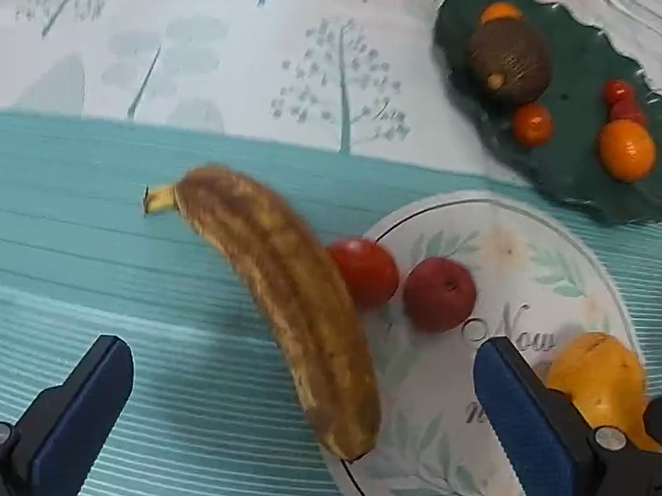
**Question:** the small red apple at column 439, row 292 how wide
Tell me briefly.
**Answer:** Something like 3.5 cm.

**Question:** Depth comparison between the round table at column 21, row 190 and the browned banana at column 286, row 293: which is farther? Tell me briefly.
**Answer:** That's the round table.

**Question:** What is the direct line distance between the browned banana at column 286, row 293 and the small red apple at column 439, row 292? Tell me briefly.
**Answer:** Looks like 7.0 cm.

